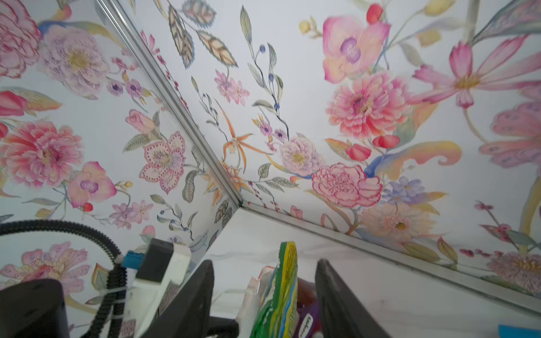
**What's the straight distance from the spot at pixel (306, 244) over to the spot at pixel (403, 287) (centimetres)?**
about 22.4cm

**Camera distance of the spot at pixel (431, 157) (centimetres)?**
about 31.2cm

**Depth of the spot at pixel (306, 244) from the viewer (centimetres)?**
about 55.4cm

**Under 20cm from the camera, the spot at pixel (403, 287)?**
no

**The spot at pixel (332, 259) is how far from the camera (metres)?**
about 0.501m

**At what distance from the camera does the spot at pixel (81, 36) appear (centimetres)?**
about 40.3cm

